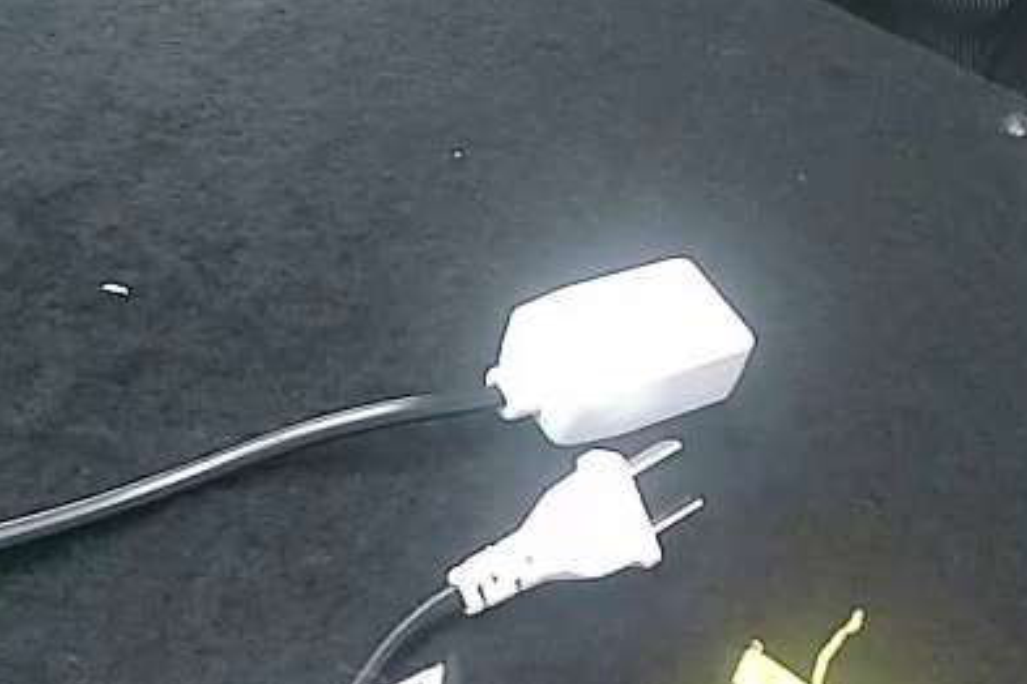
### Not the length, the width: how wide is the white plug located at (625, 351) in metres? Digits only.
0.032

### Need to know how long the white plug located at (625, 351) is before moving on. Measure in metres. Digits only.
0.053

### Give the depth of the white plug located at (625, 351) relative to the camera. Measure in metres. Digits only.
0.237

